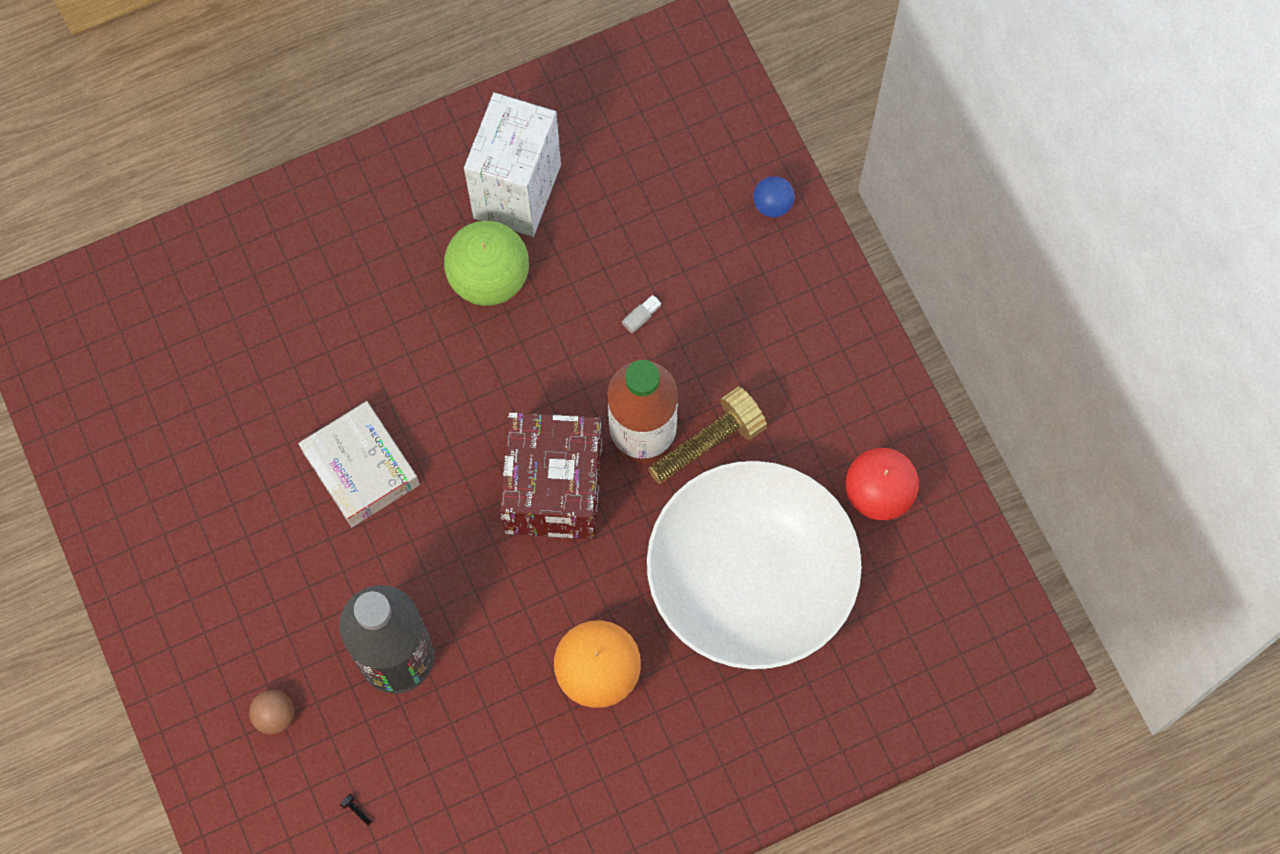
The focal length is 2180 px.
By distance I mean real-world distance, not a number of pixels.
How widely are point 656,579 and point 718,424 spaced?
0.531 feet

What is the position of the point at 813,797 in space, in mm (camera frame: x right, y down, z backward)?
(156, 333, -1957)

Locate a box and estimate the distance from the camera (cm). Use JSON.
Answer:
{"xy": [513, 164], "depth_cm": 202.3}

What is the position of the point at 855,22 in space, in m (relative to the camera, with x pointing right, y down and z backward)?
(0.302, -0.566, -3.049)

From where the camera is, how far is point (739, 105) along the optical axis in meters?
2.173

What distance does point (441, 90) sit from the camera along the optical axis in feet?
9.906

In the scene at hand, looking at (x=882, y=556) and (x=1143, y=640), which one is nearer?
(x=882, y=556)

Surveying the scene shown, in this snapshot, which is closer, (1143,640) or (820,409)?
(820,409)

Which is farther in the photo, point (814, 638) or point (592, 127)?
point (592, 127)

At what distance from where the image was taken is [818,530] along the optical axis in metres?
2.016

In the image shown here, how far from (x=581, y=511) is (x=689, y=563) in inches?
4.82

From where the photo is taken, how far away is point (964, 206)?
2563mm

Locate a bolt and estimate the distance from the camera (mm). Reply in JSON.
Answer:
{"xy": [354, 808], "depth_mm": 1946}

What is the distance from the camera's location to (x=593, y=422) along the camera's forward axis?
1991 mm

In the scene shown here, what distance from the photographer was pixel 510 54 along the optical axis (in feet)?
9.961

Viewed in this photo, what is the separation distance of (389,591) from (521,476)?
0.178 m

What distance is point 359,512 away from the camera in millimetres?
2014

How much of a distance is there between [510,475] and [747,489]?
223 millimetres

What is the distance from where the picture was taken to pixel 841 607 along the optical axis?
1975 millimetres
